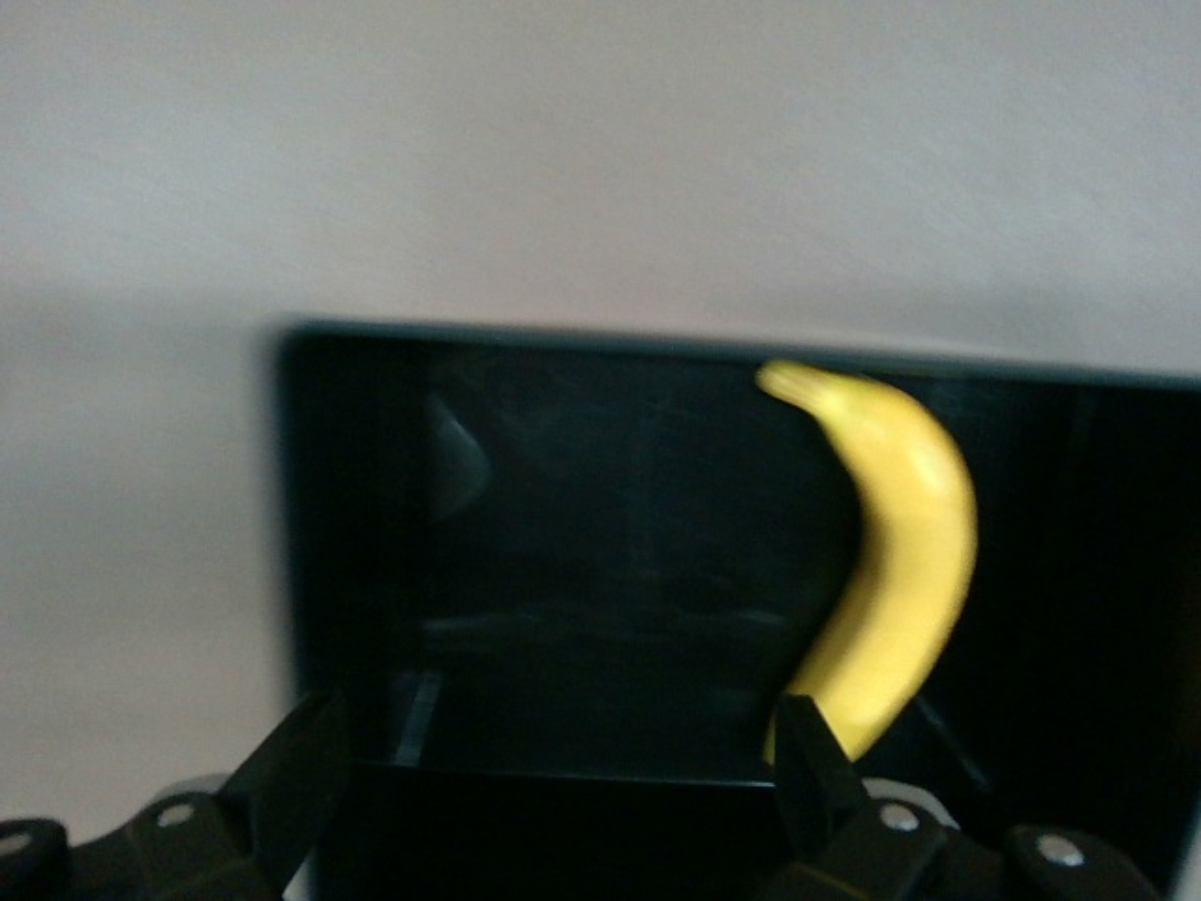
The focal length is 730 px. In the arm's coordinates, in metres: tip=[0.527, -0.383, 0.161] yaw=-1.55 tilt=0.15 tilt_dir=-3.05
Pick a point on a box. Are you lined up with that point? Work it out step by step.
Box: pixel (563, 505)
Spot straight below the gripper: (579, 510)
Offset right in the image ≈ -0.007 m
Offset up in the image ≈ 0.002 m
Image right, in the arm's axes = (cos(yaw), sin(yaw)) = (cos(-1.55), sin(-1.55)) = (0.021, -1.000)
Image up, in the arm's axes = (-sin(yaw), cos(yaw)) = (1.000, 0.021)
Move = offset right * image right + offset up * image up = -0.007 * (0.021, -1.000) + 0.002 * (1.000, 0.021) = (0.002, 0.007) m
Target = tip + move = (0.527, -0.383) + (0.002, 0.007) = (0.529, -0.376) m
Length of the move = sqrt(0.002^2 + 0.007^2) = 0.007 m
Lined up (within 0.02 m)? 0.007 < 0.02, so yes
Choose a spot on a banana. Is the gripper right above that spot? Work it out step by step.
Banana: pixel (903, 562)
Spot straight below the gripper: (579, 510)
Offset right in the image ≈ 0.131 m
Offset up in the image ≈ -0.013 m
Image right, in the arm's axes = (cos(yaw), sin(yaw)) = (cos(-1.55), sin(-1.55)) = (0.021, -1.000)
Image up, in the arm's axes = (-sin(yaw), cos(yaw)) = (1.000, 0.021)
Move = offset right * image right + offset up * image up = 0.131 * (0.021, -1.000) + (-0.013) * (1.000, 0.021) = (-0.010, -0.131) m
Target = tip + move = (0.527, -0.383) + (-0.010, -0.131) = (0.517, -0.514) m
Length of the move = sqrt((-0.010)^2 + (-0.131)^2) = 0.131 m
Lined up (within 0.02 m)? 0.131 >= 0.02, so no
